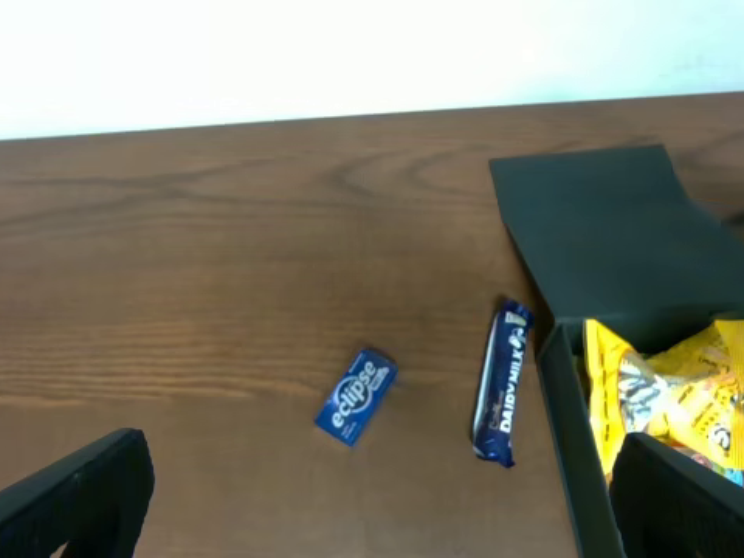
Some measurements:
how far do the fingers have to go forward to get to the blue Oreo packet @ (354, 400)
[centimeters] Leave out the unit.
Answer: 26.8
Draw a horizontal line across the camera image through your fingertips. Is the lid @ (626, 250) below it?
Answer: no
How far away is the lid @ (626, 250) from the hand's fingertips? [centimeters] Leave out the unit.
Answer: 44.6
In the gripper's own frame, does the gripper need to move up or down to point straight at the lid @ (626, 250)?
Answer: down
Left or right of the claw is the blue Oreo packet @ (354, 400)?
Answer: left
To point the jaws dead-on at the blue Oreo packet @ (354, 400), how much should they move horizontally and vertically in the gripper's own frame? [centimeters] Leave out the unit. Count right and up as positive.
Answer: [-2.0, -20.8]
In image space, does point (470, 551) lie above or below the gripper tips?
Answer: below
